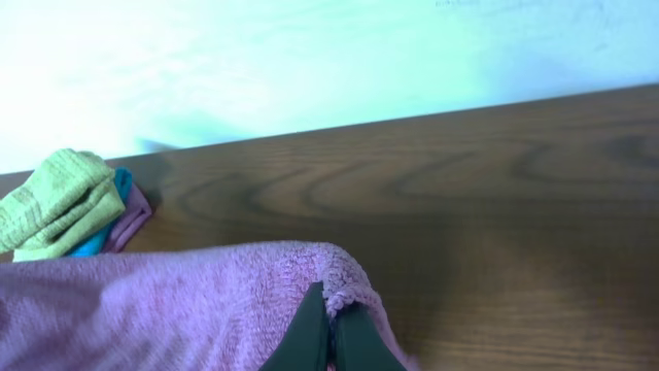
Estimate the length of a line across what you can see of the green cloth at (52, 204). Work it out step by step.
Actual size ≈ 11.1 cm
Edge pixels: (31, 175), (79, 242)
Size in the image = √((79 − 31)² + (242 − 175)²) = 82 px
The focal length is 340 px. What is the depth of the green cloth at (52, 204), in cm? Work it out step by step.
Distance from the camera = focal length × actual size ÷ size in the image = 340 × 11.1 ÷ 82 = 46.0 cm
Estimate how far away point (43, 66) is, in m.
0.502
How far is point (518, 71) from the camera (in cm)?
36.4
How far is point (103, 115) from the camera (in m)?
0.578
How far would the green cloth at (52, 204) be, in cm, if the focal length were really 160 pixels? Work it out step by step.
Distance from the camera = focal length × actual size ÷ size in the image = 160 × 11.1 ÷ 82 = 21.7 cm
